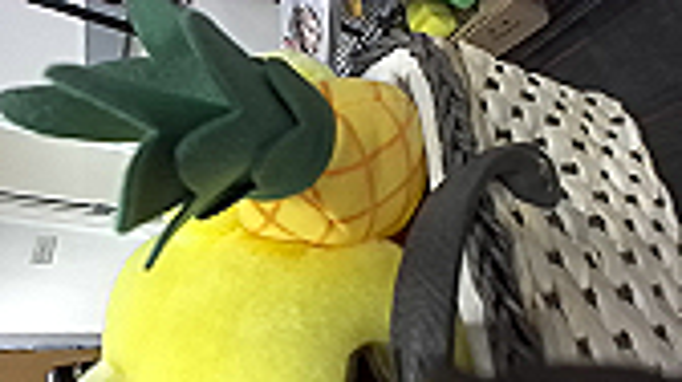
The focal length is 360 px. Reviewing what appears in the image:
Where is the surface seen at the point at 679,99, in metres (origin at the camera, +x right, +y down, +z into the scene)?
(0.739, -0.201, 0.744)

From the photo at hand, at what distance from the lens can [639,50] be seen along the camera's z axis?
2.696 ft

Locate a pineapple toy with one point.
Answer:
(334, 164)

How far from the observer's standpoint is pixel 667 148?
74.7cm

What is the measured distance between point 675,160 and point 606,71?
27.6 centimetres

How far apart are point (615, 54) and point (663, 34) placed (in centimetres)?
9.2

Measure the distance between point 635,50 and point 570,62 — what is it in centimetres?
14.6

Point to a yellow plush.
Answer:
(253, 294)

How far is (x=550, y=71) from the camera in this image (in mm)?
998

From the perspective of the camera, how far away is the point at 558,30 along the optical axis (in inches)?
39.57

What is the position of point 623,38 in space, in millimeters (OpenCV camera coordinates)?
(710, -379, 855)

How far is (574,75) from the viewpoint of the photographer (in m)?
0.943

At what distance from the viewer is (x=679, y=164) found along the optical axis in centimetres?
72.7

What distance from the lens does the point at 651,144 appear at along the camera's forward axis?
76.9 cm

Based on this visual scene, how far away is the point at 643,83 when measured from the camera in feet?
2.639
